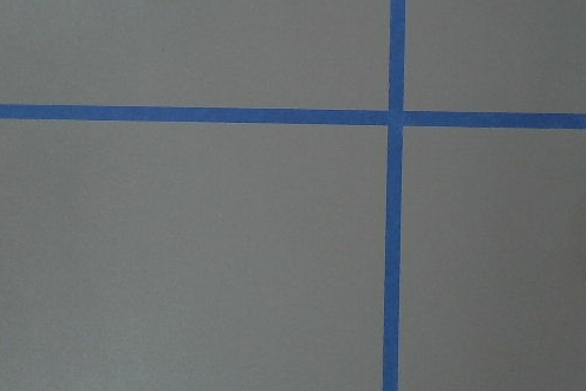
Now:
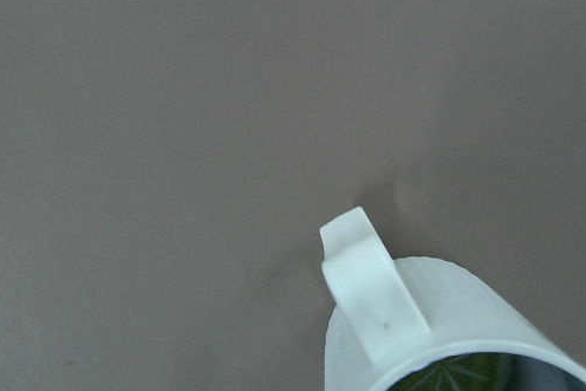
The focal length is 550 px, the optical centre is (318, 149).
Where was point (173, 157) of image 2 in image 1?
[577, 265]
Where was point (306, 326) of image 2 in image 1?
out of view
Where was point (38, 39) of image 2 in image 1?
[485, 194]
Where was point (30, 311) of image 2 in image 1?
[488, 370]
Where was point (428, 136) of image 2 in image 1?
out of view
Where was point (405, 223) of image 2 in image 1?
out of view
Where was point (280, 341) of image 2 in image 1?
out of view
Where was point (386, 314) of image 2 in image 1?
out of view
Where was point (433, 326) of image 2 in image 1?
out of view
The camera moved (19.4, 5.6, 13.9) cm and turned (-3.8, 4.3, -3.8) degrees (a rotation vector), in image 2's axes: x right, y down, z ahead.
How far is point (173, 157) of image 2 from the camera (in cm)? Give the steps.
Same point in image 1: (577, 265)
Lens distortion: small
Without the rotation = (577, 265) rotated by (3.8, -4.3, 3.8) degrees = (519, 239)
Parallax in x = 519 − 173 = 346 px
Pixels from centre = 519 − 318 = 201 px
Depth = (focal length × move right − pixels from centre × move ahead) / parallax = (550 × 19.4 − 201 × 13.9) / 346 = (10670 − 2793.9) / 346 = 7876.1 / 346 = 22.8 cm
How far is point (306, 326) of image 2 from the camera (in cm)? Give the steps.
Same point in image 1: out of view, so can't triangulate
Estimated depth ≈ 23.1 cm
